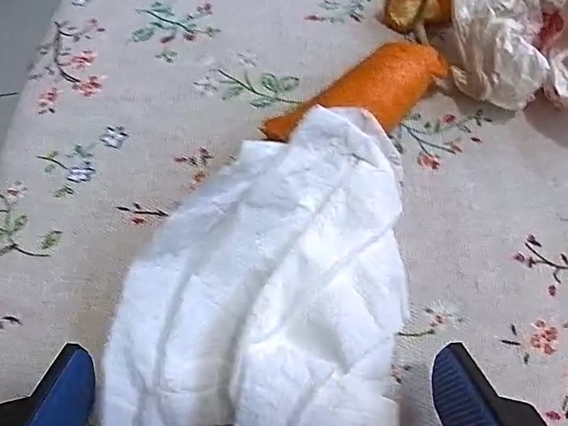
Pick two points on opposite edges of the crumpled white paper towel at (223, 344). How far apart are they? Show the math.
Physical size ≈ 6.8 cm
Edge pixels: (107, 336), (394, 358)
Size in pixels = sqrt((394 - 107)^2 + (358 - 336)^2) = 288 px
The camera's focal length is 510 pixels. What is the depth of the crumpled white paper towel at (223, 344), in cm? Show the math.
Distance from the camera = focal length * physical size / size in pixels = 510 * 6.8 / 288 = 12.0 cm
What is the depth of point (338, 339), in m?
0.114
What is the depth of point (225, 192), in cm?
12.1
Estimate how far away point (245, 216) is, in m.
0.122
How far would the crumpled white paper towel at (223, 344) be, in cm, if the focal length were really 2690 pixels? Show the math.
Distance from the camera = focal length * physical size / size in pixels = 2690 * 6.8 / 288 = 63.5 cm
